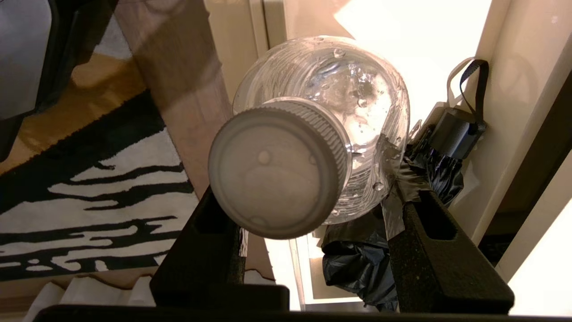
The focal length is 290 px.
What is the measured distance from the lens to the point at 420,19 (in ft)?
0.79

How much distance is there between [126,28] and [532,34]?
56.1cm

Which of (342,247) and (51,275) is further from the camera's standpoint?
(51,275)

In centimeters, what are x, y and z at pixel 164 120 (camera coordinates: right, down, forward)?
(-26.3, -8.9, 61.0)

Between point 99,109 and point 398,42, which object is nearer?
point 398,42

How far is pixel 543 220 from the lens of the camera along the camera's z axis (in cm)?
20.5

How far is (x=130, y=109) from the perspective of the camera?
59.0 cm

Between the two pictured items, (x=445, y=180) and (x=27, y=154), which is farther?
(x=27, y=154)

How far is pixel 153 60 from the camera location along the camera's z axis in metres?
0.53

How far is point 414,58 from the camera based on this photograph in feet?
0.85

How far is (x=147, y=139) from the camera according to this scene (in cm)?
63.6

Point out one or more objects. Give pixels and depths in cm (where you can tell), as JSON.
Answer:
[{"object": "clear water bottle", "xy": [313, 134]}, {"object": "folded black umbrella", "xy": [447, 148], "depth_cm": 27.6}]

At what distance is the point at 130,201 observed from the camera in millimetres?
753

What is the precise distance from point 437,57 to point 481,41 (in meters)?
0.04

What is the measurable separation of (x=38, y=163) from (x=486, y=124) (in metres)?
0.87

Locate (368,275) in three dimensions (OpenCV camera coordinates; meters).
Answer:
(0.092, 0.129, 0.327)

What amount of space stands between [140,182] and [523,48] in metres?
0.76

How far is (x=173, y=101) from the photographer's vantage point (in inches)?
23.03
